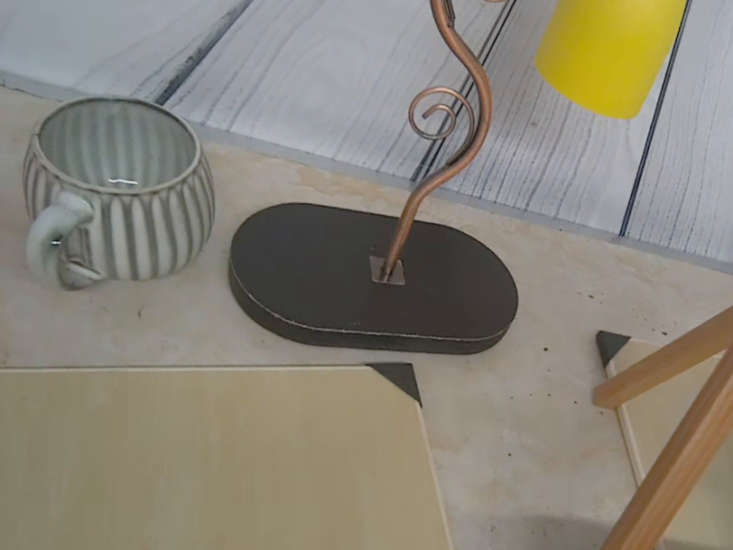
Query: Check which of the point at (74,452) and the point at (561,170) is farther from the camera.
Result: The point at (561,170).
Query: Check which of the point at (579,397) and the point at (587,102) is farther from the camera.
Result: The point at (579,397).
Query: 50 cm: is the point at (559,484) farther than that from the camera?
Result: Nope.
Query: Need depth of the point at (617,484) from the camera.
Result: About 39.5 cm.
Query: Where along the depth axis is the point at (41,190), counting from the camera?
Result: About 37.2 cm.
